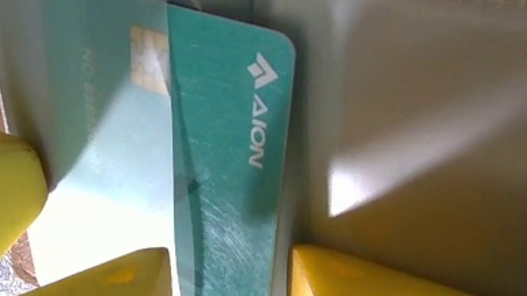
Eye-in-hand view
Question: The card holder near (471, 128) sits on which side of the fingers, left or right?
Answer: I'm going with right.

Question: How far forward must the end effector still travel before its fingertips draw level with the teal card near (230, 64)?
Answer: It's 0.6 centimeters.

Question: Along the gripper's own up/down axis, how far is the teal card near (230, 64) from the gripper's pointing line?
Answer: Go 3.7 centimeters up.

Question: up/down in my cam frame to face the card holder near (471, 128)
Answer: Up in the wrist-cam view.

